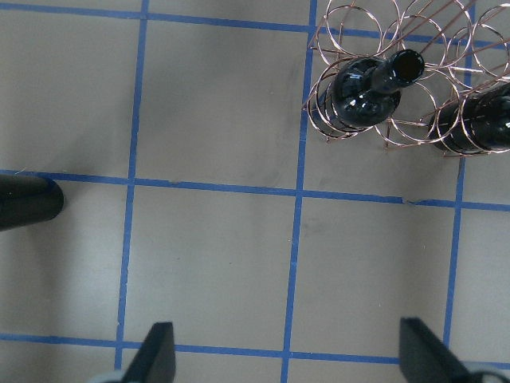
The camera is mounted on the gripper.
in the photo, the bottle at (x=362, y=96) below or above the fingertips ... above
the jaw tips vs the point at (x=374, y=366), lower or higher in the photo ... higher
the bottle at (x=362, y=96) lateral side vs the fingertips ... right
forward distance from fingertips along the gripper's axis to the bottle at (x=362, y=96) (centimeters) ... 20.9
